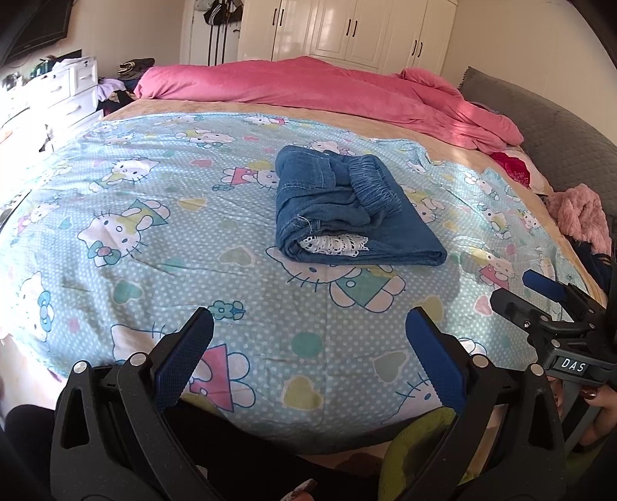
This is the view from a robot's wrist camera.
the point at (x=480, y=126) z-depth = 856 mm
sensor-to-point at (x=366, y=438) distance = 145 mm
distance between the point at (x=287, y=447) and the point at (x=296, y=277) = 148 mm
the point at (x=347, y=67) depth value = 2091 mm
